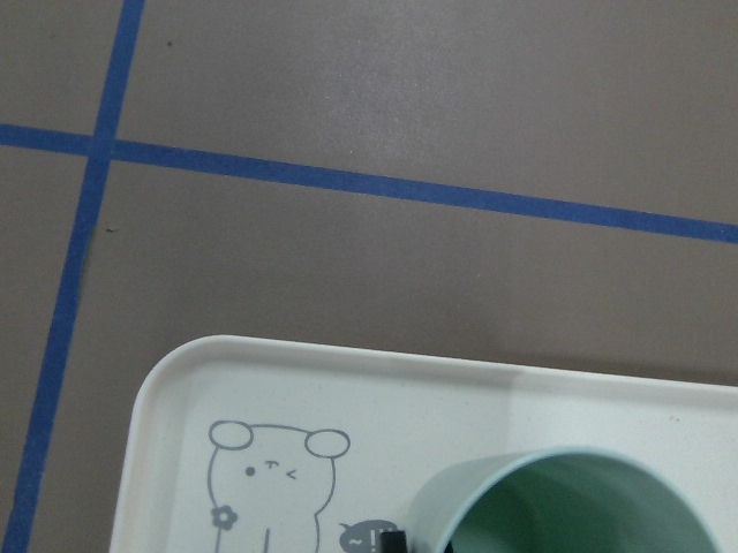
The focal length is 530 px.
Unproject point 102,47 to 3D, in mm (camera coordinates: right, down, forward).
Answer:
(-126, -107, 250)

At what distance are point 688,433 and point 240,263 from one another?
0.731 feet

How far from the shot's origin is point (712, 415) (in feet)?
0.823

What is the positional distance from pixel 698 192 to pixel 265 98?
8.77 inches

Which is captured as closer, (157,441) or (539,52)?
(157,441)

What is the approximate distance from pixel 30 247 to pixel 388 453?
0.180m

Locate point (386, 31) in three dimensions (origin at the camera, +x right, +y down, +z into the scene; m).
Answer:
(0.009, -0.122, 0.267)

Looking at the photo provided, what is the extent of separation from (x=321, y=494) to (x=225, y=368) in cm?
6.7

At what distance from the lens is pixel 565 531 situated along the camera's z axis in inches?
7.75

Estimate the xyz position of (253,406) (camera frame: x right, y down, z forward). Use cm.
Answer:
(-5.0, 5.6, 22.7)

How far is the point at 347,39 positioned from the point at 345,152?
0.194 ft

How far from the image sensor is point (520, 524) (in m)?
0.215

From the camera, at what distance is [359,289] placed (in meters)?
0.245

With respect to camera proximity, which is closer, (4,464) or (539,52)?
(4,464)

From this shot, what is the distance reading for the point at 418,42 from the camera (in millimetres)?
268

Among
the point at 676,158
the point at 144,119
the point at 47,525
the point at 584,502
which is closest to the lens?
the point at 584,502

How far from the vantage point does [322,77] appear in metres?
0.260

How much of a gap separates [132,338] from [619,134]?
0.836 ft

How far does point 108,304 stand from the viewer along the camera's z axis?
231 mm

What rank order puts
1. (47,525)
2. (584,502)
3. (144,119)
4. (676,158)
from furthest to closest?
(676,158)
(144,119)
(47,525)
(584,502)

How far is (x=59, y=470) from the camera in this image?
0.715 ft

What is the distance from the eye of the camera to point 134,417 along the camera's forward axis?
215 mm

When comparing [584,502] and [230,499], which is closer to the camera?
[584,502]
